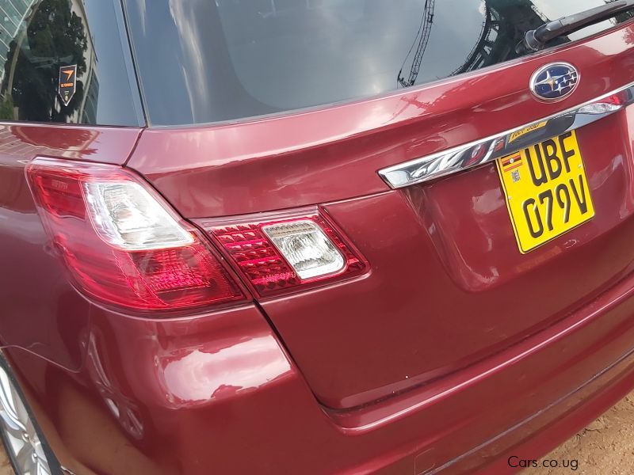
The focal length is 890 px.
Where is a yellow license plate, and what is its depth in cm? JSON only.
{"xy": [545, 190], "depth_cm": 157.7}
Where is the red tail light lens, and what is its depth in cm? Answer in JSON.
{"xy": [126, 239], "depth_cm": 142.2}
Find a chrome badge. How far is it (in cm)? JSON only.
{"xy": [554, 81], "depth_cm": 155.3}
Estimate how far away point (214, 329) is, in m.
1.421
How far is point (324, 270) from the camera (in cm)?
143.8
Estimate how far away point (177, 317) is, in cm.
142.3
